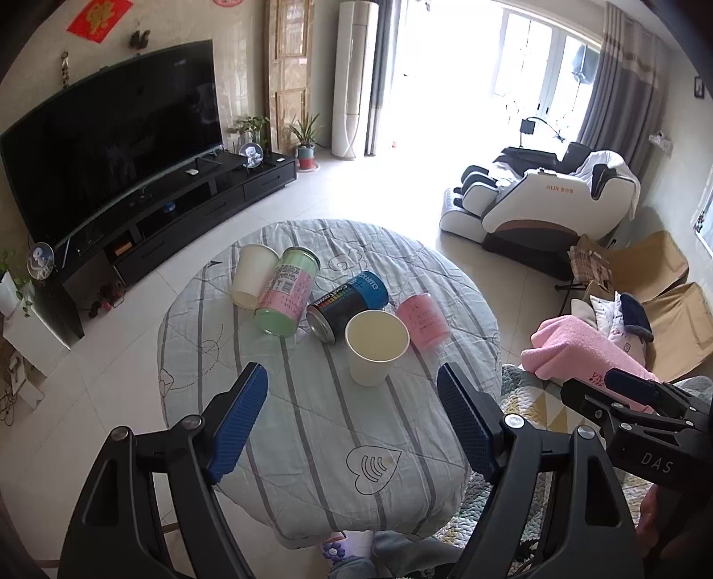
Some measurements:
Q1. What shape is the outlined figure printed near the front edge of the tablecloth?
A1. a heart

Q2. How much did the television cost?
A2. can't tell from the photo

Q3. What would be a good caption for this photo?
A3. Paper cups and drink cans sit on a cloth-covered table in a bright living room.

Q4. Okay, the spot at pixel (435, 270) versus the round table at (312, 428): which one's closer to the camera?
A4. The round table at (312, 428)

